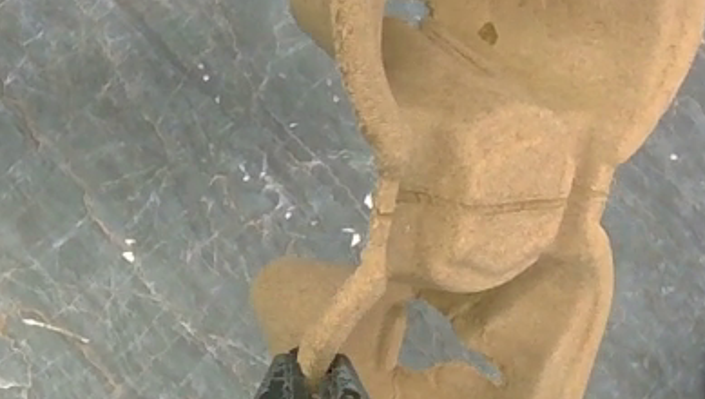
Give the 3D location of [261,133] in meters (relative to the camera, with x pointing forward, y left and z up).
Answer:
(0.455, 0.052, 0.037)

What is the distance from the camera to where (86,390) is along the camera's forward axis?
38.7cm

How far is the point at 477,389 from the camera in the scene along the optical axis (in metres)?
0.179

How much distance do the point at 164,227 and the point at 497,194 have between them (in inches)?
12.10

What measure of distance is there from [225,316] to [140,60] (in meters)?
0.149

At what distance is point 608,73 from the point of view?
0.163 metres

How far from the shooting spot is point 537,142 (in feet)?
0.478

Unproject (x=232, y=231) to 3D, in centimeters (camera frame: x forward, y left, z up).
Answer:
(43.5, 6.7, -1.8)

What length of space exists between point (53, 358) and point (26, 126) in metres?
0.122

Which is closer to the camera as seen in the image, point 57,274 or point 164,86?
point 57,274

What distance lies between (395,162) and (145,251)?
30.3cm

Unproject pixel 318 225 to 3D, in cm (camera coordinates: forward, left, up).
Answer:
(45.4, 2.0, -1.6)

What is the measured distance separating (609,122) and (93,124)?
0.322 m

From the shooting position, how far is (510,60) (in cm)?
16.4

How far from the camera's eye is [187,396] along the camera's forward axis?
40.5 cm

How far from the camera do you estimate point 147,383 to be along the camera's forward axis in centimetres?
39.9

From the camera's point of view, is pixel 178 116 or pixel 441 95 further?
pixel 178 116

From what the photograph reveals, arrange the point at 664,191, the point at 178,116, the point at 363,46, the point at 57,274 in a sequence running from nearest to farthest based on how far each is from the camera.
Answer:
the point at 363,46
the point at 57,274
the point at 178,116
the point at 664,191

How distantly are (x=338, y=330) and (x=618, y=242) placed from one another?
43.2 centimetres

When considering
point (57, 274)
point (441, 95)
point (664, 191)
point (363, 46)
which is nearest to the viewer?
point (363, 46)

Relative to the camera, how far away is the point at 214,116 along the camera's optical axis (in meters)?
0.447

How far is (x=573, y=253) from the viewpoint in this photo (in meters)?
0.170

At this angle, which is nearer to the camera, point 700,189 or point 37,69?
point 37,69
